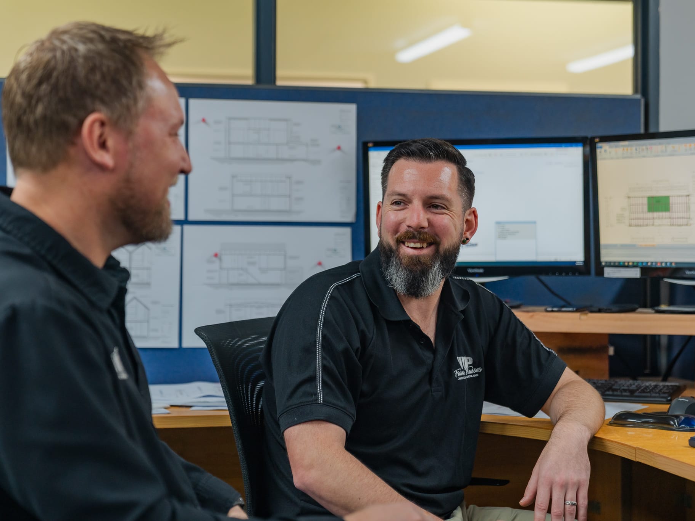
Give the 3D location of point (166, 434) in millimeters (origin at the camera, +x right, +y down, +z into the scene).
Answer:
(-497, 478, 1930)

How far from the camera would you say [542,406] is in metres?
1.48

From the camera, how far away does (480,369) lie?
1.44 metres

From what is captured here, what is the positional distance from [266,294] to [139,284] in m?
0.36

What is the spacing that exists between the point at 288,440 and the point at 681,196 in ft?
4.12

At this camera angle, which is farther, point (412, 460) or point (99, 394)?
point (412, 460)

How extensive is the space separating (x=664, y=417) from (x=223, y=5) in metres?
1.77

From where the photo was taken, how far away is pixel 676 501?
65.0 inches

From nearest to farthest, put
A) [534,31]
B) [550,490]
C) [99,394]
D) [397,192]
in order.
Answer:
[99,394], [550,490], [397,192], [534,31]

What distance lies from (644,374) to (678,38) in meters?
1.02

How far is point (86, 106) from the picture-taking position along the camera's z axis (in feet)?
2.16

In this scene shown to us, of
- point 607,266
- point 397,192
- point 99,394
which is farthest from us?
point 607,266

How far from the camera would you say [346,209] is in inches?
81.8

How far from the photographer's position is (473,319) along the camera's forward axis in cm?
148

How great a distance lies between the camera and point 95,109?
2.17 feet

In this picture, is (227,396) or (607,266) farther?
(607,266)

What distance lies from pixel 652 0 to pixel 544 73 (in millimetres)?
651

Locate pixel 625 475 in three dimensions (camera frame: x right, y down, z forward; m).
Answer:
(0.60, 0.47, 1.54)

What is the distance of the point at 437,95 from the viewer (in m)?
2.15

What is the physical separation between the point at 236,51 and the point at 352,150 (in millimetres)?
556

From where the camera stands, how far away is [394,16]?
104 inches

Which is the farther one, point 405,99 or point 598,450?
point 405,99

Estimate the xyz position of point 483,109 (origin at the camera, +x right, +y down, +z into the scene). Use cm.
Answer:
(42, -46, 217)
